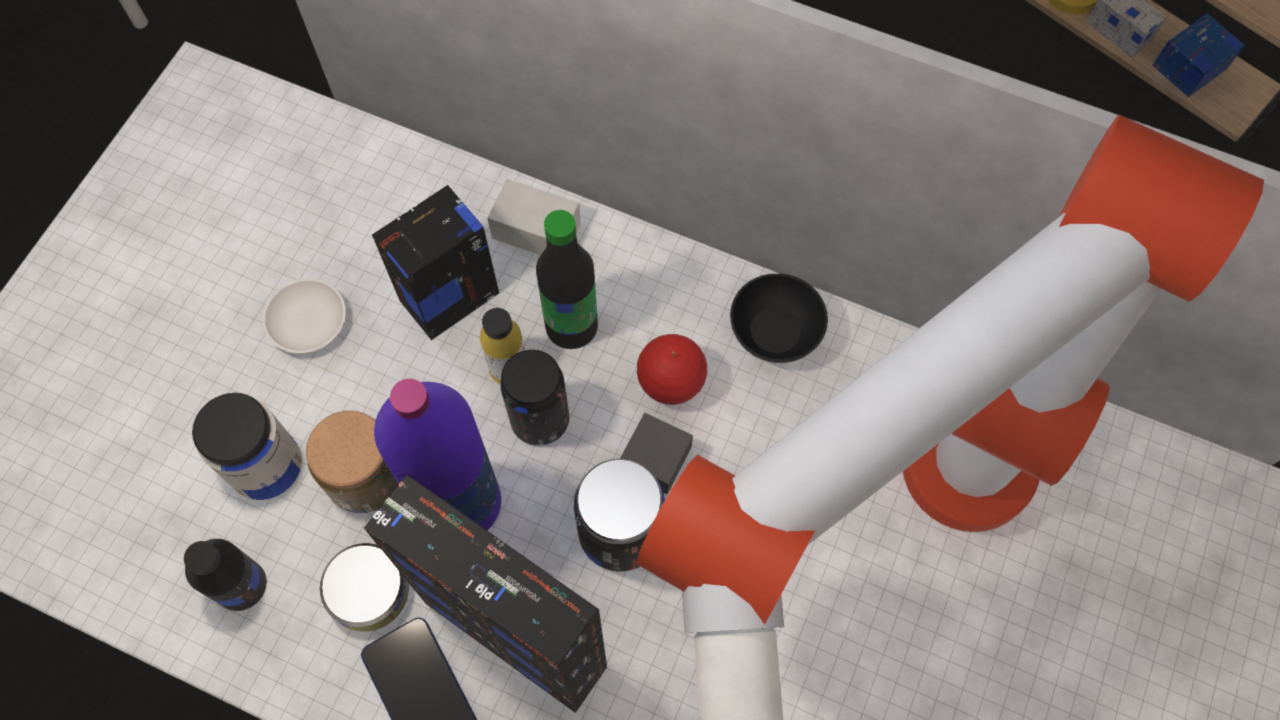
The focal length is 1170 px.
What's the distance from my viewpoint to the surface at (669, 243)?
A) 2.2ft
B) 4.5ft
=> B
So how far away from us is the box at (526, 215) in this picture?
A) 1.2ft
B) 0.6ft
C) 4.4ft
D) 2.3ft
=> C
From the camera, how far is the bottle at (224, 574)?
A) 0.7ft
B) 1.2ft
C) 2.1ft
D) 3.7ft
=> D
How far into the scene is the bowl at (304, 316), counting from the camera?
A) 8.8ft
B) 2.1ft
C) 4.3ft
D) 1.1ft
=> C
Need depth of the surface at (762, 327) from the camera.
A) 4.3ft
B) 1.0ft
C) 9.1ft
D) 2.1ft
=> A
